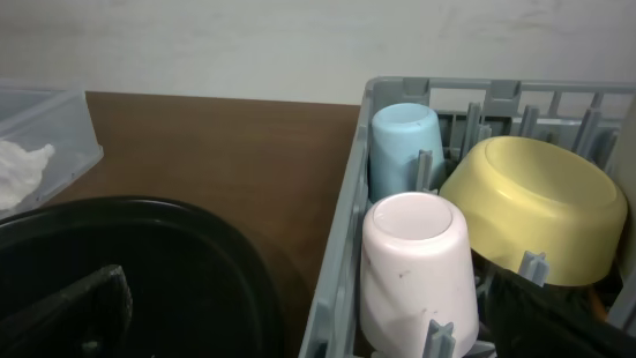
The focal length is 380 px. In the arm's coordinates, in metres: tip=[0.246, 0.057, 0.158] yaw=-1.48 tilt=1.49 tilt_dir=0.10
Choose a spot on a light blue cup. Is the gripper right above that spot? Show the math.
Light blue cup: pixel (405, 127)
Going straight down, the gripper lands: below the picture
Gap right in the picture ≈ 0.077 m
Gap up in the picture ≈ 0.222 m
Picture right, in the arm's axes = (cos(yaw), sin(yaw)) = (cos(-1.48), sin(-1.48)) = (0.091, -0.996)
Picture up, in the arm's axes = (-sin(yaw), cos(yaw)) = (0.996, 0.091)
Move = gap right · picture right + gap up · picture up = 0.077 · (0.091, -0.996) + 0.222 · (0.996, 0.091) = (0.228, -0.056) m
Target = tip + move = (0.246, 0.057) + (0.228, -0.056) = (0.474, 0.001) m
Distance to move = √(0.228² + (-0.056)²) = 0.235 m
Lined up (within 0.02 m)? 0.235 ≥ 0.02, so no
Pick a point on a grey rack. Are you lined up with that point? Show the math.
Grey rack: pixel (584, 134)
Going straight down, the gripper lands: below the picture
Gap right in the picture ≈ 0.274 m
Gap up in the picture ≈ 0.276 m
Picture right, in the arm's axes = (cos(yaw), sin(yaw)) = (cos(-1.48), sin(-1.48)) = (0.091, -0.996)
Picture up, in the arm's axes = (-sin(yaw), cos(yaw)) = (0.996, 0.091)
Move = gap right · picture right + gap up · picture up = 0.274 · (0.091, -0.996) + 0.276 · (0.996, 0.091) = (0.300, -0.248) m
Target = tip + move = (0.246, 0.057) + (0.300, -0.248) = (0.546, -0.191) m
Distance to move = √(0.300² + (-0.248)²) = 0.389 m
Lined up (within 0.02 m)? 0.389 ≥ 0.02, so no
